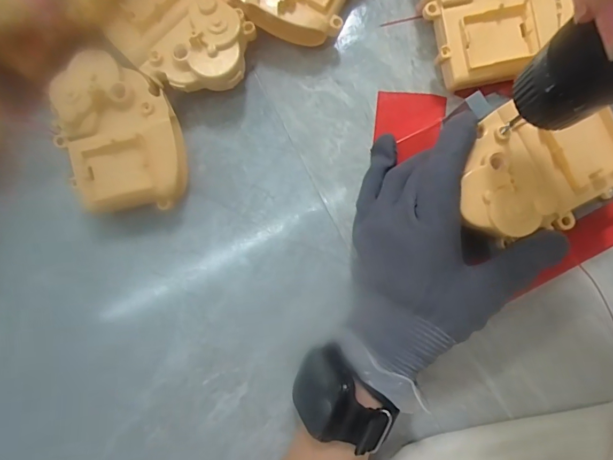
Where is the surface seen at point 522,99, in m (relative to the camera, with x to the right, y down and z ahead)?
(0.095, -0.057, 0.180)

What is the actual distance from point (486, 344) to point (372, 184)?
13.4 centimetres

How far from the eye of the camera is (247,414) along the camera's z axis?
279 mm

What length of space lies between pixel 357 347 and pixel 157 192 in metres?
0.15

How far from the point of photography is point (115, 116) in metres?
0.26

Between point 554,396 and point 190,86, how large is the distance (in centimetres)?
31.2

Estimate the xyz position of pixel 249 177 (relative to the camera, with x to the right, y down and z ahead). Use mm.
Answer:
(-40, -37, 284)

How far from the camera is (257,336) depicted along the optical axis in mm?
282

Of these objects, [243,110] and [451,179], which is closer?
[451,179]

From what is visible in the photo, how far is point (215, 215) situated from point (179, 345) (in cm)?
9.2

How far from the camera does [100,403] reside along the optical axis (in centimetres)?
27.8

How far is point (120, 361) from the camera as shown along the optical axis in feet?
0.92

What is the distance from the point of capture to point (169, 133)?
0.839 feet

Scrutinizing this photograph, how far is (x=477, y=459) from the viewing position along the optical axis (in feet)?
0.83

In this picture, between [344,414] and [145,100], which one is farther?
[145,100]

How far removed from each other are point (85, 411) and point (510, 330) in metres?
0.29

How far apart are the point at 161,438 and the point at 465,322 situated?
215mm

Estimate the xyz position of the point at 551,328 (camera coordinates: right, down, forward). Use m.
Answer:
(0.164, 0.066, 0.276)

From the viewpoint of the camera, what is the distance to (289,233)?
28.3 cm

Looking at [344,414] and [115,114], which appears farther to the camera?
[115,114]

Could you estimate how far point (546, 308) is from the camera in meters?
0.28
